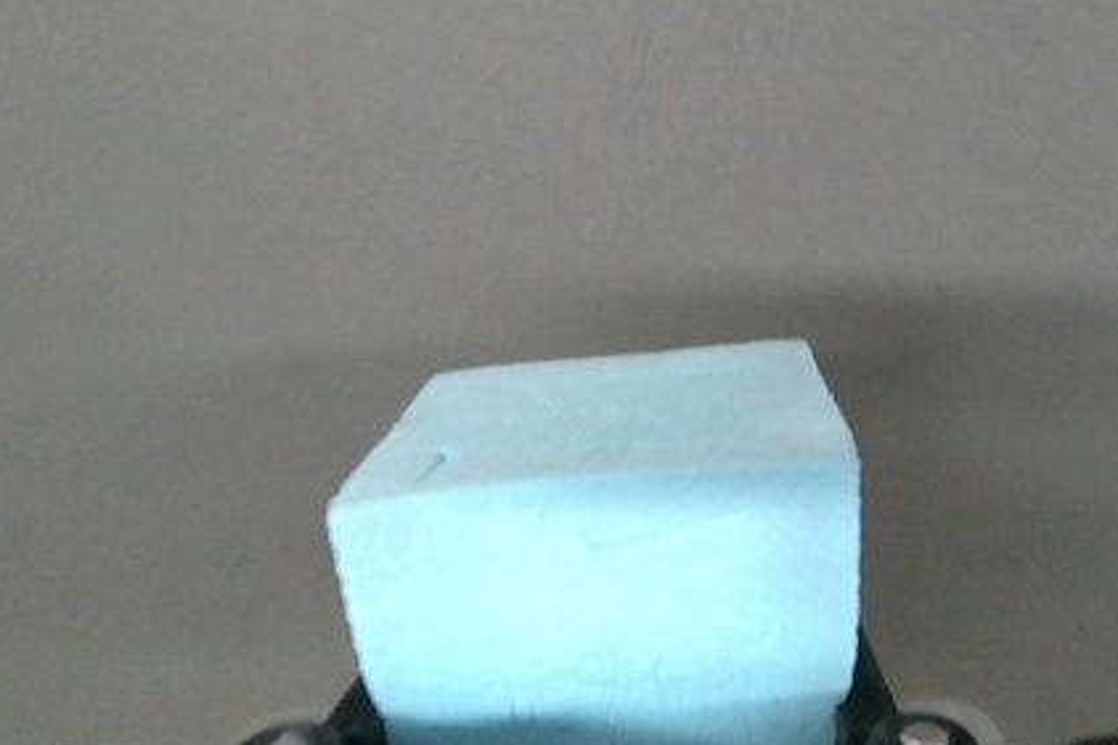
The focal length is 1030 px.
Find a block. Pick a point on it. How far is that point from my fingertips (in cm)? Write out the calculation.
Where the fingertips would meet: pixel (635, 691), depth ~ 16.4 cm
Block: pixel (594, 555), depth ~ 12.1 cm
Forward = object depth - fingertip depth = 12.1 - 16.4 = -4.3 cm
Right of the fingertips ~ -0.2 cm
Down from the fingertips ~ -3.3 cm
Straight-line distance = sqrt(forward**2 + right**2 + down**2) = sqrt((-4.3)**2 + (-0.2)**2 + (-3.3)**2) = 5.4 cm
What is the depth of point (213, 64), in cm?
25.6
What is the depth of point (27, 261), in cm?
26.5
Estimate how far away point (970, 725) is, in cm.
29.3
